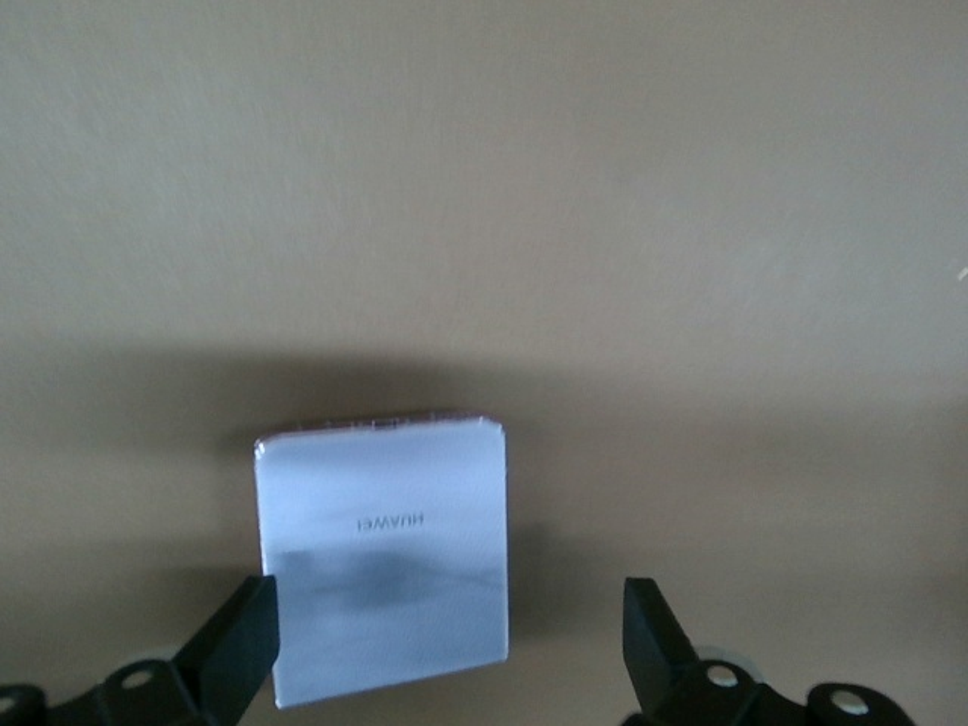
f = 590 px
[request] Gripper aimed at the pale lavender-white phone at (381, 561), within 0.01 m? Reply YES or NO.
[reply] NO
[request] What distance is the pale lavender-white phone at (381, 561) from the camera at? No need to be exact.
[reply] 0.16 m
